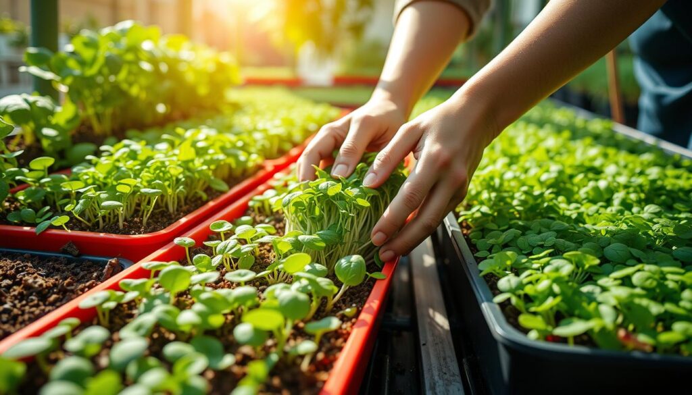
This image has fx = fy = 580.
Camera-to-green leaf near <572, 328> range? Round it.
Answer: 38 centimeters
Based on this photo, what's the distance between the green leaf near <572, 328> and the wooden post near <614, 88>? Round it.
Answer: 125 centimeters
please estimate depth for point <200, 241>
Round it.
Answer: 59 centimeters
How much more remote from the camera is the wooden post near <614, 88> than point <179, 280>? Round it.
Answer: 103 centimeters
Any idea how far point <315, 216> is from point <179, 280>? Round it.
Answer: 17 centimeters
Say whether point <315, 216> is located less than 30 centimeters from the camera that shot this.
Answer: No
